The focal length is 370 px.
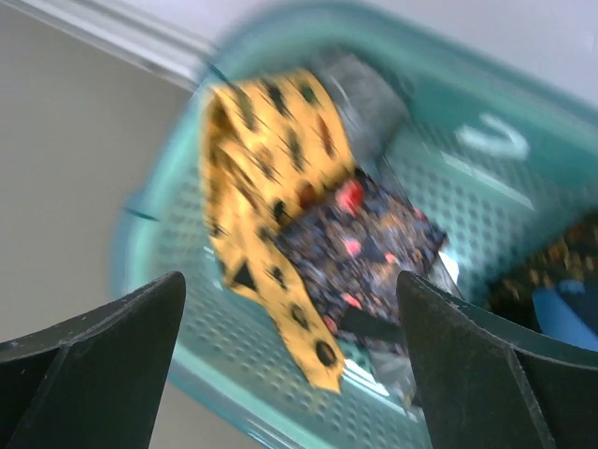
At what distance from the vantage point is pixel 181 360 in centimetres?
22.5

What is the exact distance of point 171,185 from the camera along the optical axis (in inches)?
9.23

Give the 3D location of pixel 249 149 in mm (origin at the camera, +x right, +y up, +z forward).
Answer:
(-30, 47, 221)

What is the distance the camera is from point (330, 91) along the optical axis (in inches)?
9.29

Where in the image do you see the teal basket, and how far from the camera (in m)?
(186, 374), 0.221 m

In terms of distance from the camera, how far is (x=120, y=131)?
1.121 feet

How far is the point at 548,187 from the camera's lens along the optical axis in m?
0.25

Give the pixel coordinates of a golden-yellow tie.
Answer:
[270, 214]

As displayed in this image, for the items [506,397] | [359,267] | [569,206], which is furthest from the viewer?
[569,206]

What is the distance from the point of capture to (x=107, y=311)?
0.10 metres

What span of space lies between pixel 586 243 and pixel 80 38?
45.4 centimetres

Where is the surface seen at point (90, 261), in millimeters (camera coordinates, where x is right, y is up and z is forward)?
(-194, -31, 337)

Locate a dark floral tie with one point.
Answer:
(365, 248)

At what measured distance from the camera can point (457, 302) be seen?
0.355 ft

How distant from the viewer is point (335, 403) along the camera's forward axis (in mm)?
251

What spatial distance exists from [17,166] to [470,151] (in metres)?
0.41

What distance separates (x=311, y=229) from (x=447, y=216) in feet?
0.39

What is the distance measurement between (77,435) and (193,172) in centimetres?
18.5

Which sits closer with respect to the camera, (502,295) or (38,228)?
(502,295)

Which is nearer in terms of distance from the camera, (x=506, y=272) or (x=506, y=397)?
(x=506, y=397)
